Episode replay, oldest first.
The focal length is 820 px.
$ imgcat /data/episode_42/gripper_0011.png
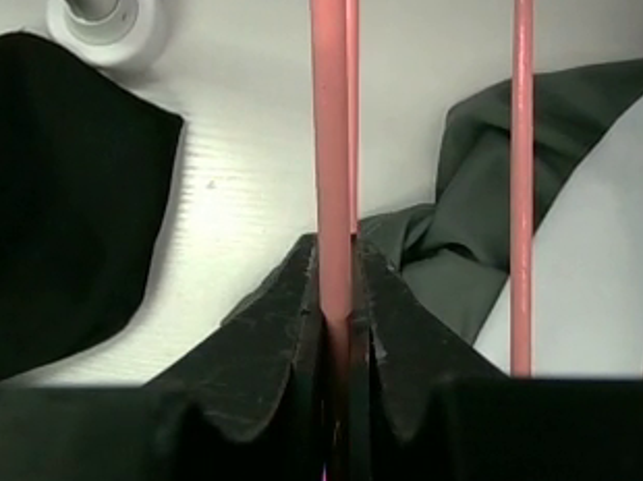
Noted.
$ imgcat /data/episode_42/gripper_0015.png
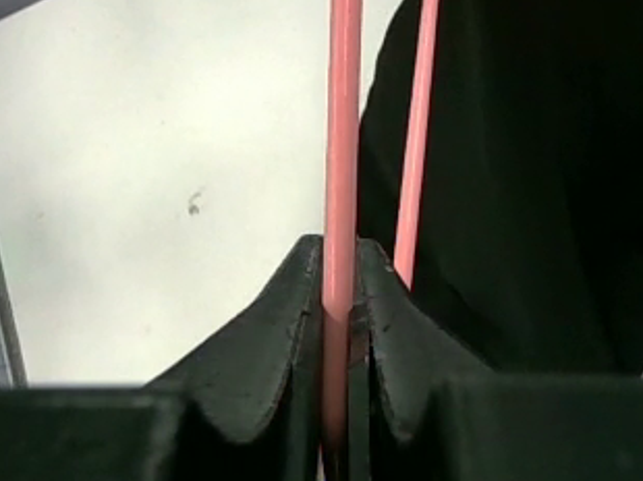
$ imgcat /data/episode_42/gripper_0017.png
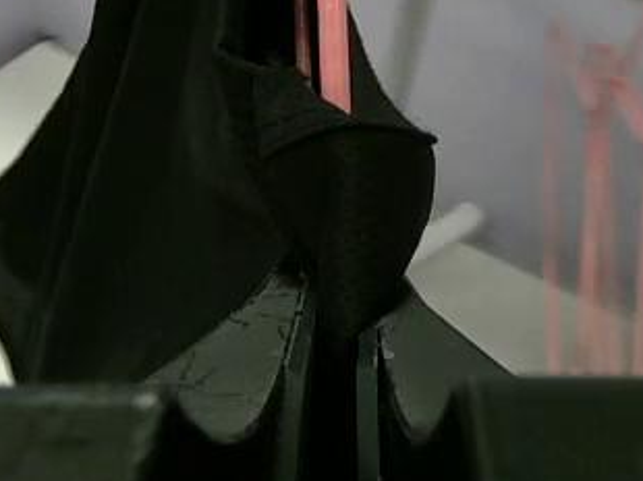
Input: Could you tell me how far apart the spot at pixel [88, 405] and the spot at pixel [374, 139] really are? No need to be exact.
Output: About 8 centimeters, straight-line.
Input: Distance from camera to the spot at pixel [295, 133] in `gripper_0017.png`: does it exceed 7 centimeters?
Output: Yes.
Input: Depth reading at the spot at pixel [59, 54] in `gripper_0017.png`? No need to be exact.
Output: Somewhere near 107 centimeters.
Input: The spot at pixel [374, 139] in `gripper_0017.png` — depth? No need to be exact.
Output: Maybe 11 centimeters.
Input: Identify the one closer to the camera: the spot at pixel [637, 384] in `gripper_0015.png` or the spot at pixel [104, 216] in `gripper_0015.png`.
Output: Going with the spot at pixel [637, 384] in `gripper_0015.png`.
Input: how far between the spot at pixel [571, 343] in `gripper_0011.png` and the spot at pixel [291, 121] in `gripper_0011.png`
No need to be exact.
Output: Around 17 centimeters, point to point.
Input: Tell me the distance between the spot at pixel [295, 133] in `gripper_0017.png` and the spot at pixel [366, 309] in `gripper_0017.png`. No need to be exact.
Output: About 3 centimeters, straight-line.
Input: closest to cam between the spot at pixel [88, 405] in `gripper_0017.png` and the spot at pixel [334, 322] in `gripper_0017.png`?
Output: The closer one is the spot at pixel [88, 405] in `gripper_0017.png`.
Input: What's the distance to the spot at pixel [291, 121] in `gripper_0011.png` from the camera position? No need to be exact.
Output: I'd say 42 centimeters.
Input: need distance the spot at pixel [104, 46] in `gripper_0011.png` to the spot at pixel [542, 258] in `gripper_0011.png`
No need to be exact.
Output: The distance is about 23 centimeters.
